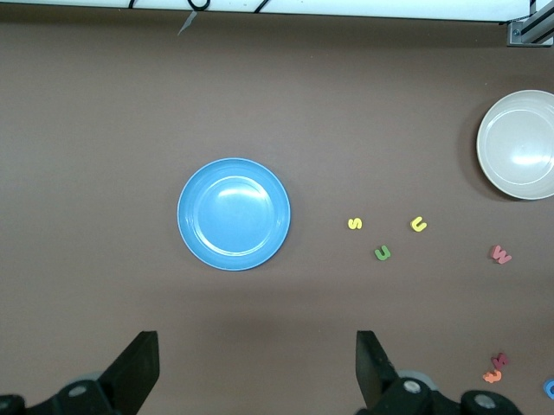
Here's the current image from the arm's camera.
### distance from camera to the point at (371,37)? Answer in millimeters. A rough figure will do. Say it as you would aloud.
six hundred fifteen millimetres

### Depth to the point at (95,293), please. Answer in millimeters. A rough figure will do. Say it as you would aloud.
six hundred five millimetres

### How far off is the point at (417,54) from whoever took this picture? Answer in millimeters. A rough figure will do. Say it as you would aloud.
six hundred sixteen millimetres

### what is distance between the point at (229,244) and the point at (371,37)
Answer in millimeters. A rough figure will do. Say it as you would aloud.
four hundred sixty millimetres

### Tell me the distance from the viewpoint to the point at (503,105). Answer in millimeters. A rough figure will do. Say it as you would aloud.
six hundred three millimetres

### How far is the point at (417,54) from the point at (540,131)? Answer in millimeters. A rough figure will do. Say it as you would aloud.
two hundred sixty-seven millimetres

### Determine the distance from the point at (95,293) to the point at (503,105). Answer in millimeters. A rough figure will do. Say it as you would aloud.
eight hundred fifteen millimetres

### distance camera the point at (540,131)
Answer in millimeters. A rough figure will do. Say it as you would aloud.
six hundred eleven millimetres

